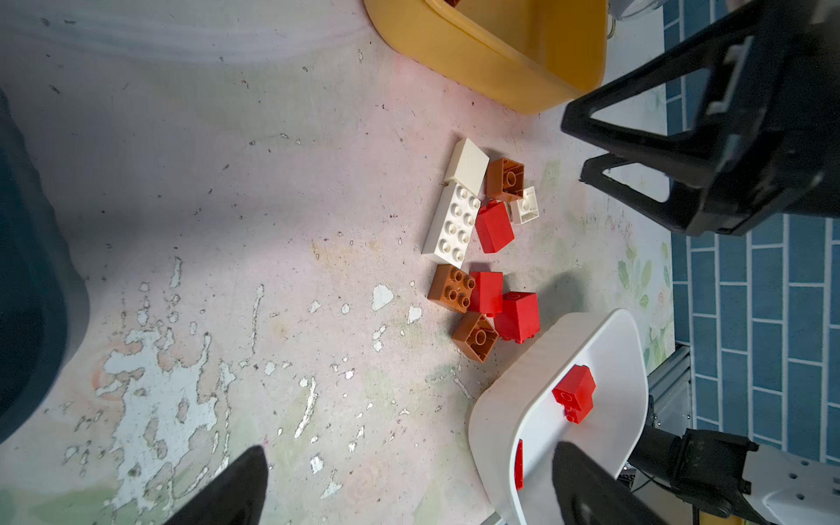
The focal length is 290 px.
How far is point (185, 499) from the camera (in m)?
0.176
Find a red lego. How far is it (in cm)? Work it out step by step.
Position in the image: (494, 228)
Opposite edges: (486, 205), (500, 249)
Apparent size = sqrt((500 - 486)**2 + (249 - 205)**2) = 46 px
True size ~ 4.3 cm
Depth = focal length * true size / apparent size = 290 * 4.3 / 46 = 27.1 cm
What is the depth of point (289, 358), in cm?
20.5
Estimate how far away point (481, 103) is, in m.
0.291
